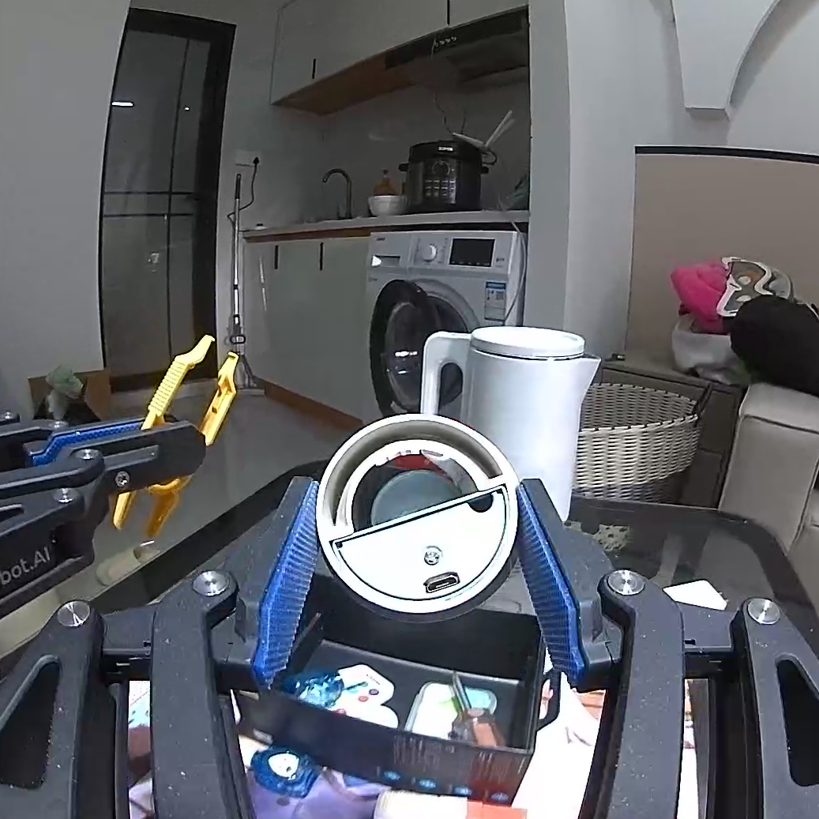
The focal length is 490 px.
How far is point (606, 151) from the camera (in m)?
1.308
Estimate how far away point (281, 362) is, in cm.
243.2
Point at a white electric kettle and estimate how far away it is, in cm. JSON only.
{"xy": [527, 377], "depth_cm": 50.1}
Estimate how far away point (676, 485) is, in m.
1.031
